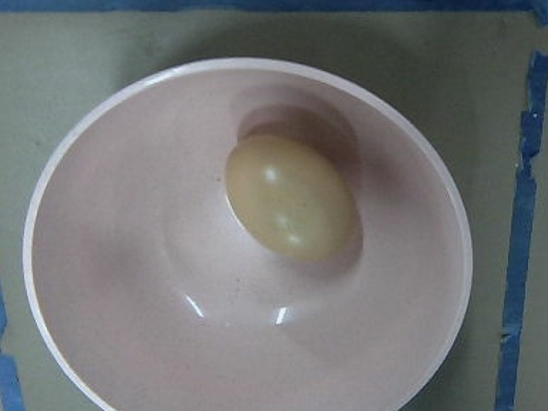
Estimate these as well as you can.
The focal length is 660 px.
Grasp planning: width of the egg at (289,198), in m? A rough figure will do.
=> 0.06 m.
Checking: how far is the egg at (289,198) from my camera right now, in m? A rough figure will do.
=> 0.25 m.
